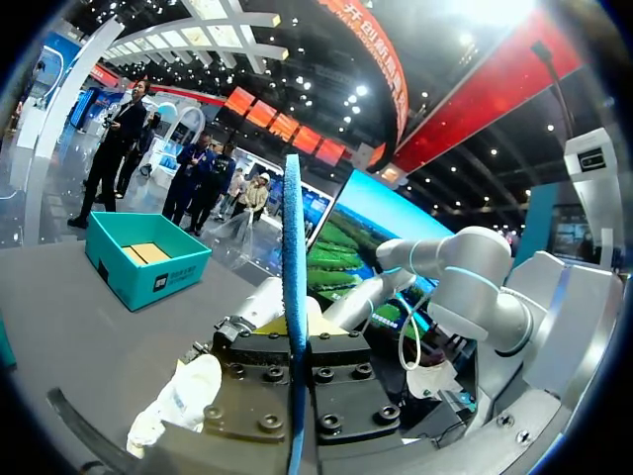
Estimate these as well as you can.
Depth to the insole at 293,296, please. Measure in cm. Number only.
8.3
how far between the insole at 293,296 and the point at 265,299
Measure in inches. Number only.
17.4
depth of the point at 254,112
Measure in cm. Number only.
544.5
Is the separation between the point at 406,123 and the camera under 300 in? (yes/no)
Yes
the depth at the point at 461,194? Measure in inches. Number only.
197.1
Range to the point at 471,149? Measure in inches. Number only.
133.5
